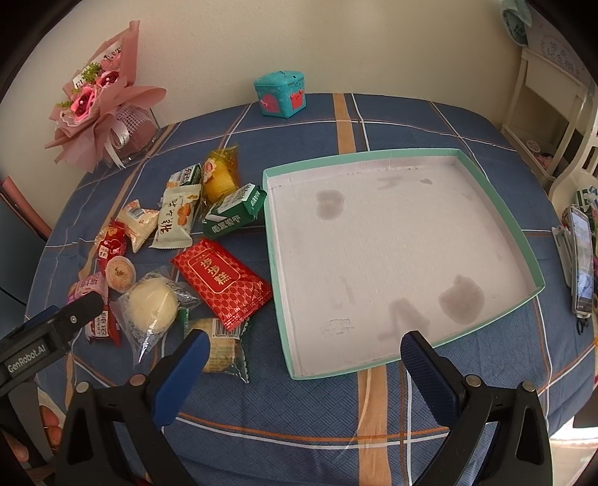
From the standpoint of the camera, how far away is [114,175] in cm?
39.1

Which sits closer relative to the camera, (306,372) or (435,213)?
(306,372)

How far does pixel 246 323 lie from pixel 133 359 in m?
0.150

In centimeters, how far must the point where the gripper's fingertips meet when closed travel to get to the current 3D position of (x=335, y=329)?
7.1

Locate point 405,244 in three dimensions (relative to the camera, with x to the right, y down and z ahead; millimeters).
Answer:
(106, -19, 221)

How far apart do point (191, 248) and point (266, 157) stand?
0.569ft

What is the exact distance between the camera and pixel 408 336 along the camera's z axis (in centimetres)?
9.3

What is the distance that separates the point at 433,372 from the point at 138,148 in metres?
0.640

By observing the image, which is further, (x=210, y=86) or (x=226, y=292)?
(x=210, y=86)

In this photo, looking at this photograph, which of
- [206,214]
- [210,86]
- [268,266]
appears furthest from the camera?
[210,86]

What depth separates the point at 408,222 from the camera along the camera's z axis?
23.3 centimetres

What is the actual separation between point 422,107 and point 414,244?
1.289ft

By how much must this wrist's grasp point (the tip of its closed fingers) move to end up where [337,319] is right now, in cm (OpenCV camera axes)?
(2.9, 1.3, 6.6)

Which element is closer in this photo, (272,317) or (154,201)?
(272,317)

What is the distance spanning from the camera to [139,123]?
309 millimetres

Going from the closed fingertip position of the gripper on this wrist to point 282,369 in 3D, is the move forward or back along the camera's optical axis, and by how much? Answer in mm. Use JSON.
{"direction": "forward", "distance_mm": 50}

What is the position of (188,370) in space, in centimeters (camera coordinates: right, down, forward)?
(-4.6, 4.3, 7.7)

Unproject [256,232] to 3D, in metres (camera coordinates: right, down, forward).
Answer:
(-0.052, -0.034, 0.249)

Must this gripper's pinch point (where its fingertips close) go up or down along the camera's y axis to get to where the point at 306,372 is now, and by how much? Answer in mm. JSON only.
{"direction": "down", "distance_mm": 54}

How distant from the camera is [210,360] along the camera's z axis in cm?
17.2

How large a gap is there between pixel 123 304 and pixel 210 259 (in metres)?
0.109

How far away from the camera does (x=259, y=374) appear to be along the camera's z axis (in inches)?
7.06

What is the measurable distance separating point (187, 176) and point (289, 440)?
33.8 cm

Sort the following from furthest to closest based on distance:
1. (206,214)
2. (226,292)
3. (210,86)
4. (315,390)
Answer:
(210,86) → (206,214) → (226,292) → (315,390)

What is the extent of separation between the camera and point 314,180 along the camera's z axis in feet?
0.905

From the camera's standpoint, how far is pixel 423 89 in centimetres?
37.1

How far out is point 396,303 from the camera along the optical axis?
195 mm
